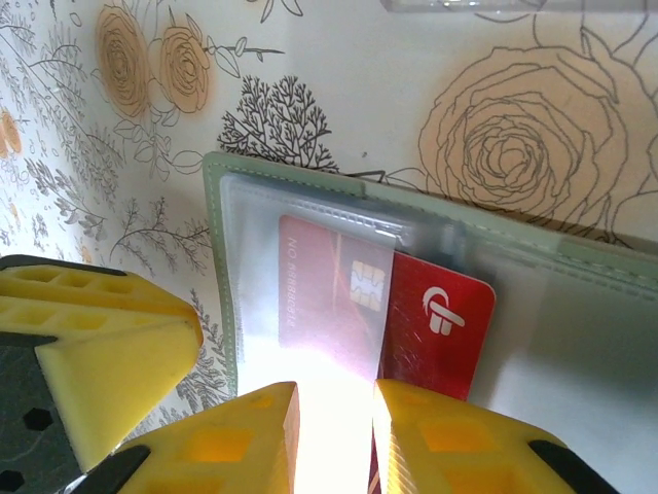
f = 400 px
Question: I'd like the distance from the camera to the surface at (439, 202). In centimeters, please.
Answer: About 8.5 cm from the camera.

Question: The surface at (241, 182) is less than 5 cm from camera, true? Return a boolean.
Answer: false

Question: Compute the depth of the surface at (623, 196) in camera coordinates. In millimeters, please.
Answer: 66 mm, roughly.

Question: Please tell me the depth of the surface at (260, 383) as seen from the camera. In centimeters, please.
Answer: The surface at (260, 383) sits about 13.6 cm away.

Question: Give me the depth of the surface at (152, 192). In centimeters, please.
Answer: Looks like 16.7 cm.

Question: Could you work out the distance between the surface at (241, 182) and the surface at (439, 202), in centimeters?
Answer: approx 5.6 cm

